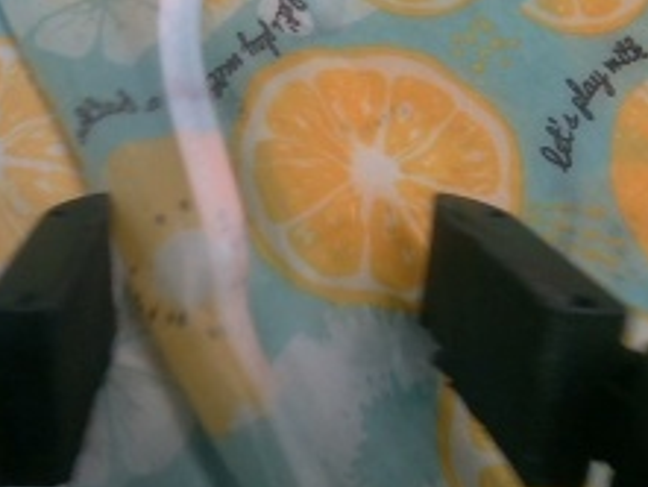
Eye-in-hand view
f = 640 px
Operator: What's the distance to point (x=92, y=1) from the camera position? Report lengths in cm.
Robot: 11.9
Operator: What's the distance to the white handle strap at (x=203, y=151) from the camera position? Report lengths in cm.
Robot: 10.6
Operator: What's the distance to the fabric at (x=370, y=151) from the camera position? Report lengths in cm.
Robot: 11.8
Operator: What's the distance to point (x=318, y=112) from the camera position? Report lengths in cm.
Robot: 11.9
Operator: What's the distance to point (x=441, y=409) from the camera position? Report lengths in cm.
Robot: 10.8
Operator: What's the distance to point (x=206, y=294) from the camera position? Report lengths in cm.
Robot: 10.1
Operator: How far off is point (x=262, y=385) from point (x=274, y=467)? Report lengths in cm.
Robot: 1.2
Operator: From this vantage point, how far off is point (x=262, y=385)? Report lengths in cm.
Robot: 10.1
